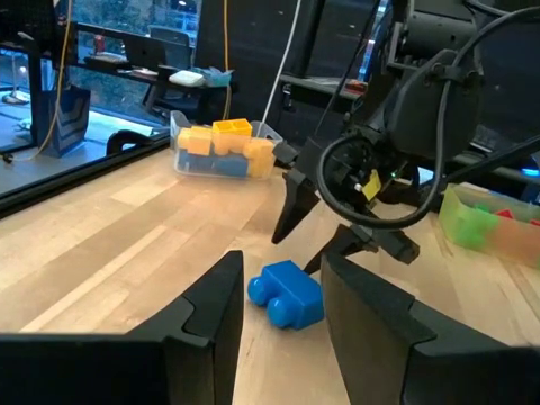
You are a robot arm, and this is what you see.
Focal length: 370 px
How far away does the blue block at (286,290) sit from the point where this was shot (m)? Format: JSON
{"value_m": 0.340}
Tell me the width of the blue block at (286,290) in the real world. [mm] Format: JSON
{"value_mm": 69}
